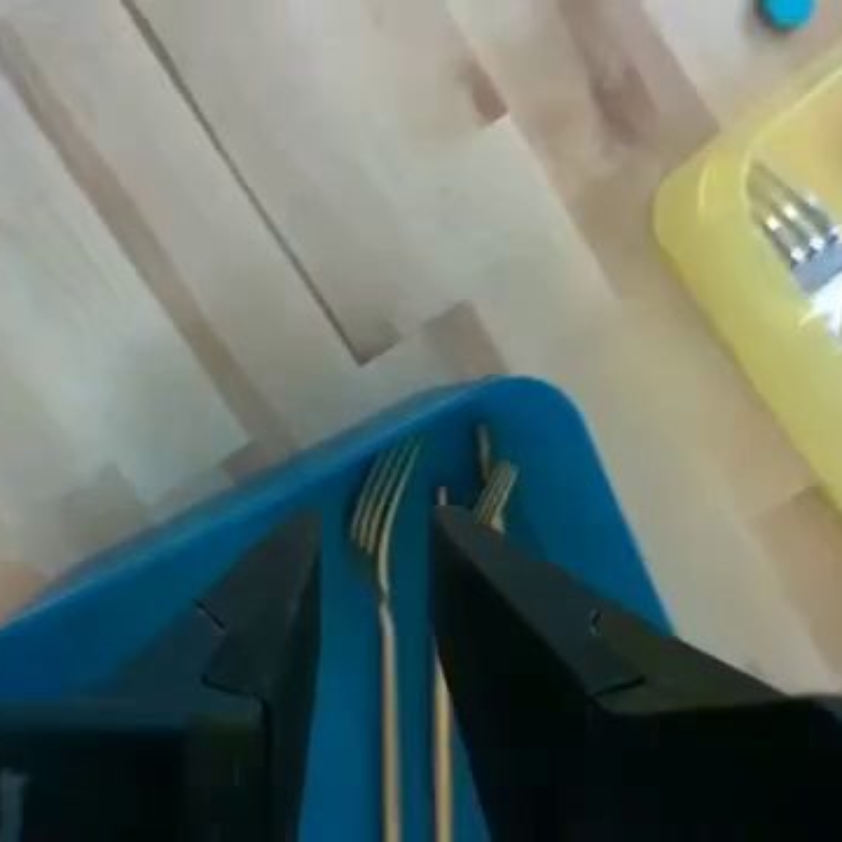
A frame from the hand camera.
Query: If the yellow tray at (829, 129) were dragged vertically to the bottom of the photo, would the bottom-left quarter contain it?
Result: no
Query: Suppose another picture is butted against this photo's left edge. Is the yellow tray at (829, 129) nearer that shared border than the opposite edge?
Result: no
